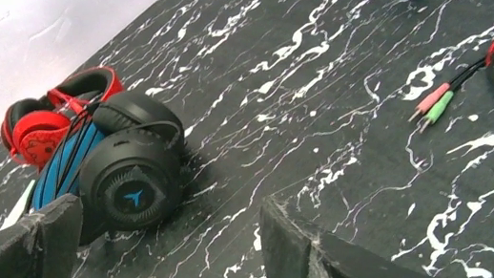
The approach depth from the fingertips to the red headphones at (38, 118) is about 12.0 inches.
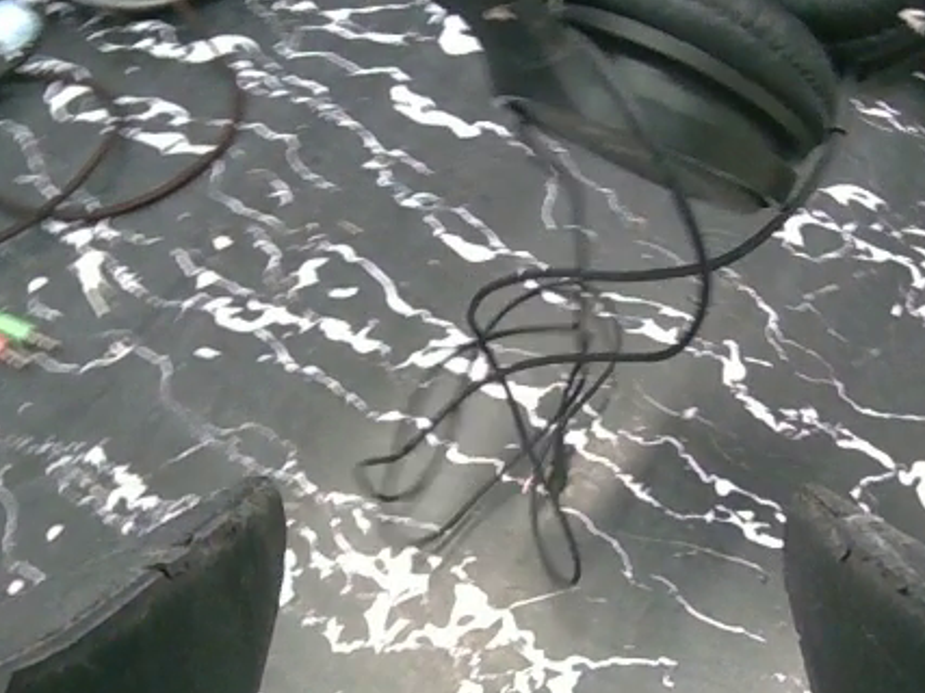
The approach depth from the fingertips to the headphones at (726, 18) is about 3.2 inches.
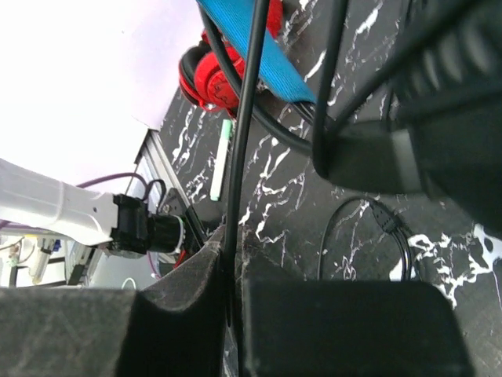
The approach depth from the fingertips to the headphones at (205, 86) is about 12.4 inches.
